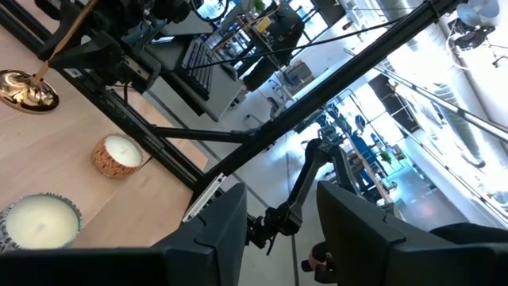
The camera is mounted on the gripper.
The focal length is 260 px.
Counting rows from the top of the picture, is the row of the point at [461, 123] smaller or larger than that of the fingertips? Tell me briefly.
The row number is smaller for the point at [461, 123].

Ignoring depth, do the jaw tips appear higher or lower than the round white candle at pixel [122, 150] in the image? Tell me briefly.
The jaw tips are lower in the image.

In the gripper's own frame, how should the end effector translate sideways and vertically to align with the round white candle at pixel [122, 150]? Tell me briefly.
Move 19.9 centimeters to the left and 7.4 centimeters down.

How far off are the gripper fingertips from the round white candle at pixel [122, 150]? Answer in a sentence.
The separation between the fingertips and the round white candle at pixel [122, 150] measures 31.9 centimeters.

